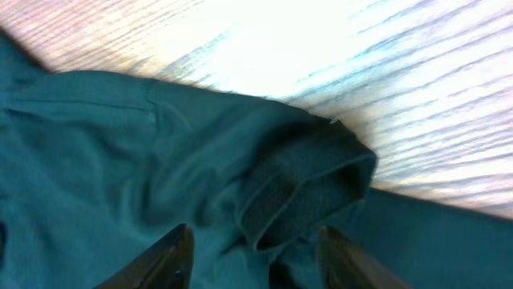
finger-to-dark fabric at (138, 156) gap ... 13.2 centimetres
